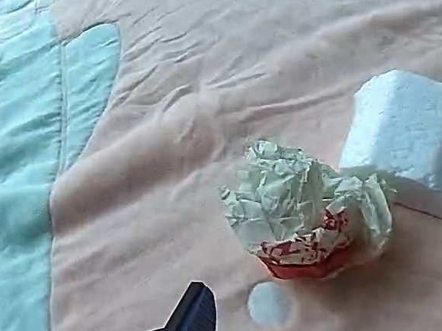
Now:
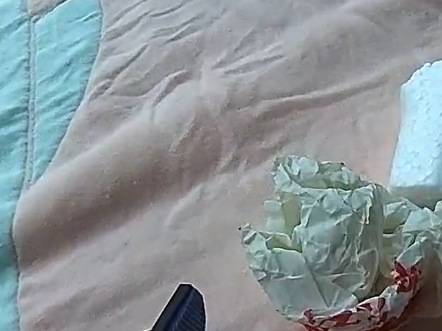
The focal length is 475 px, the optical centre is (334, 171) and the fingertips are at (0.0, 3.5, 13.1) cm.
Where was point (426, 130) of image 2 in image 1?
[367, 126]
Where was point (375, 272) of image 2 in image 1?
[312, 218]
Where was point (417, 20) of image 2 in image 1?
[376, 43]
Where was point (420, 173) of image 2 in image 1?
[359, 157]
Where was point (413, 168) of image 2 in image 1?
[356, 153]
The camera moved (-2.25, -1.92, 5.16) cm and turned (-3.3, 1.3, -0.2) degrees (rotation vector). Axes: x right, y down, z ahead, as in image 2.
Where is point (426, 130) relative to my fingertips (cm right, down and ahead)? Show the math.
Match in image 1: (367, 126)
Lens distortion: small
Corrected for the turn = (367, 126) rotated by (3.3, -1.3, 0.2) degrees = (357, 98)
Parallax in x = 357 - 426 = -69 px
Pixels from centre = 357 - 334 = 23 px
Depth = (focal length * move right - pixels from centre * move ahead) / parallax = (475 * (-2.25) - 23 * 5.16) / (-69) = (-1068.75 - 118.68) / (-69) = -1187.43 / (-69) = 17.2 cm
Right of the camera = (x - centre x) * depth / focal length = (426 - 334) * 17.2 / 475 = 3.3 cm
Down from the camera = (y - centre y) * depth / focal length = (130 - 171) * 17.2 / 475 = -1.5 cm
From the fingertips = (right, down, depth) - fingertips = (3.3, -1.5, 17.2) - (0.0, 3.5, 13.1) = (3.3, -5.0, 4.1) cm
Between the fingers? no
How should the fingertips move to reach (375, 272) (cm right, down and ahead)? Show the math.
Match in image 1: (312, 218)
Lens distortion: small
Corrected for the turn = (312, 218) rotated by (3.3, -1.3, 0.2) degrees = (301, 190)
Parallax in y = 190 - 272 = -82 px
Pixels from centre = 190 - 171 = 19 px
Depth = (focal length * move down - pixels from centre * move ahead) / parallax = (475 * (-1.92) - 19 * 5.16) / (-82) = (-912 - 98.04) / (-82) = -1010.04 / (-82) = 12.3 cm
Right of the camera = (x - centre x) * depth / focal length = (375 - 334) * 12.3 / 475 = 1.1 cm
Down from the camera = (y - centre y) * depth / focal length = (272 - 171) * 12.3 / 475 = 2.6 cm
From the fingertips = (right, down, depth) - fingertips = (1.1, 2.6, 12.3) - (0.0, 3.5, 13.1) = (1.1, -0.9, -0.8) cm
Between the fingers? yes
